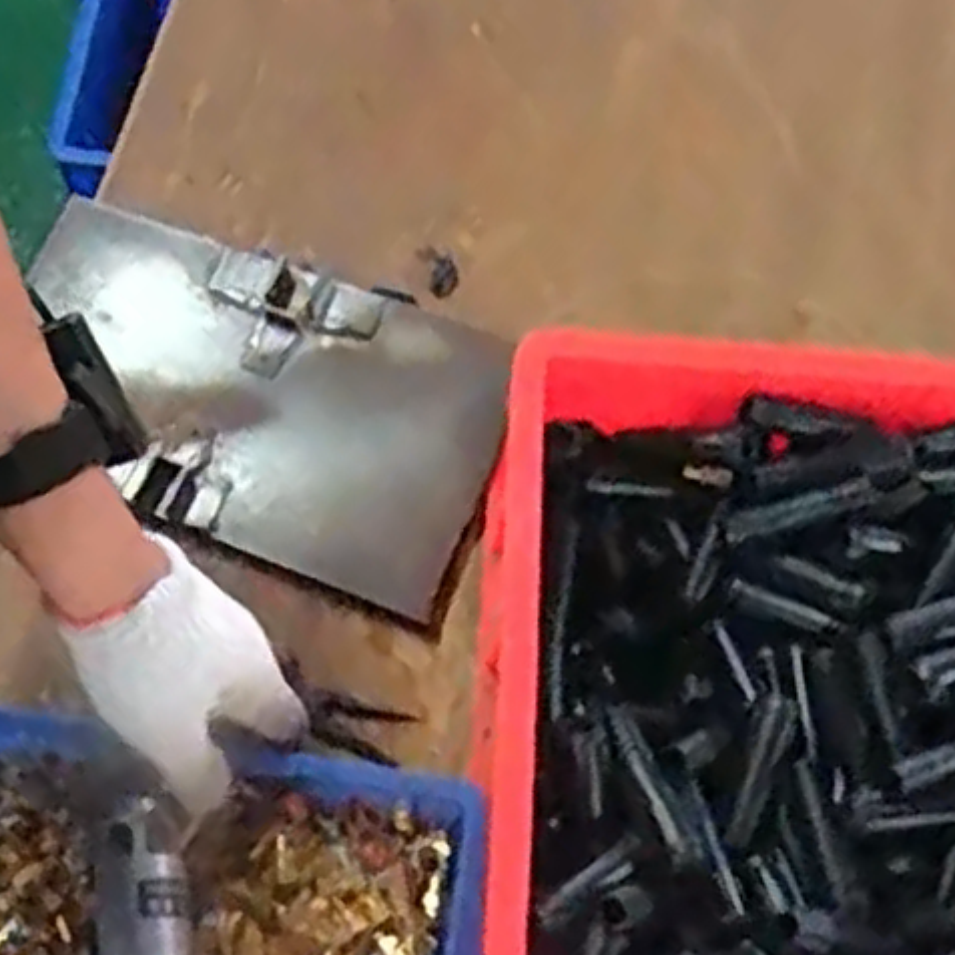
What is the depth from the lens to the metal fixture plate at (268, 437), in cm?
77.5
